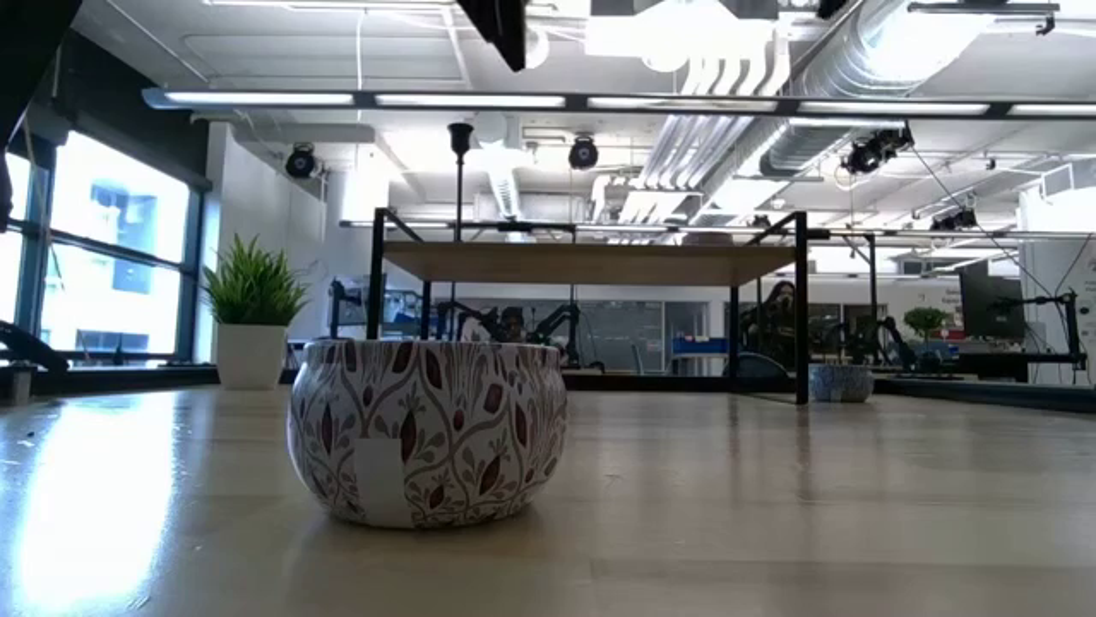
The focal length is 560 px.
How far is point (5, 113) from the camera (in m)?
0.387
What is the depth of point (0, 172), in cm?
39.5
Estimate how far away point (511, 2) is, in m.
0.432
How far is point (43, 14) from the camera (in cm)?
38.5
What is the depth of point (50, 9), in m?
0.388
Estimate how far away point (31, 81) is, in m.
0.394
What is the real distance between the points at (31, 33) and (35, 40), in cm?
0.5
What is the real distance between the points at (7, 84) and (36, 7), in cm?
5.6
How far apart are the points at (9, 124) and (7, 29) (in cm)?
6.3
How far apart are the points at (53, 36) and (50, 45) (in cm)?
0.7
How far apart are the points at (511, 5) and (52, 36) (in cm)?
32.7
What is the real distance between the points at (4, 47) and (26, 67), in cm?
1.8
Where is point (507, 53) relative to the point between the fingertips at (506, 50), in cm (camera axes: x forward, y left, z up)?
2.9, 0.1, 1.1
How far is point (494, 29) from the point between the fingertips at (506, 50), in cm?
3.4
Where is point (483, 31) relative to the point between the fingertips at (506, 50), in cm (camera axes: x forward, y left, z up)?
-3.2, 1.2, -0.2
